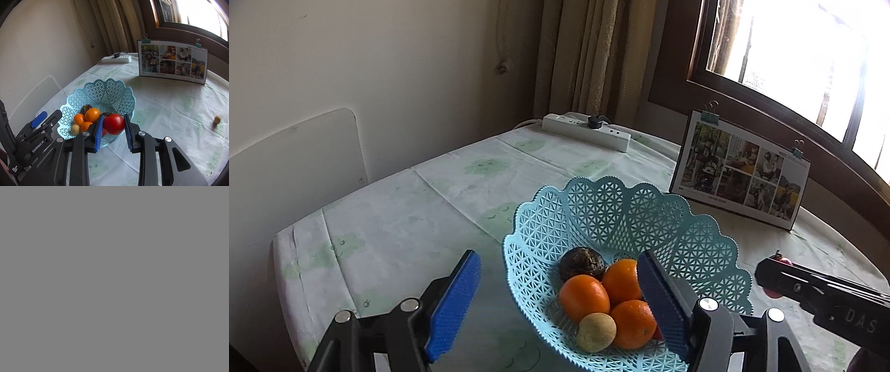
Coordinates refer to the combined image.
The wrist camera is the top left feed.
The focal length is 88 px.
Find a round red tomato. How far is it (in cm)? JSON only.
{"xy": [114, 124], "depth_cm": 10.4}
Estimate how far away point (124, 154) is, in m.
0.15
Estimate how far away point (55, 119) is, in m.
0.13
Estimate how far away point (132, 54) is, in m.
0.50
